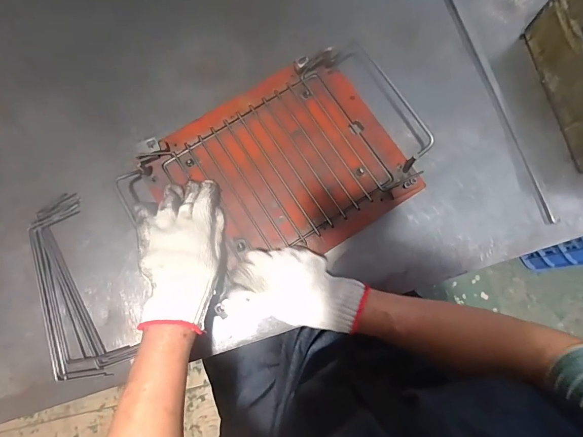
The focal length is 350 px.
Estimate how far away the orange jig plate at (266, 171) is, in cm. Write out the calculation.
Edge pixels: (157, 200), (348, 78)
Physical size ≈ 29.5 cm
Apparent size = sqrt((348 - 157)^2 + (200 - 78)^2) = 227 px
Distance = focal length * physical size / apparent size = 350 * 29.5 / 227 = 45.5 cm
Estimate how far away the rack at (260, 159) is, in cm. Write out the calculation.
Edge pixels: (130, 219), (393, 83)
Physical size ≈ 38.5 cm
Apparent size = sqrt((393 - 130)^2 + (219 - 83)^2) = 296 px
Distance = focal length * physical size / apparent size = 350 * 38.5 / 296 = 45.5 cm
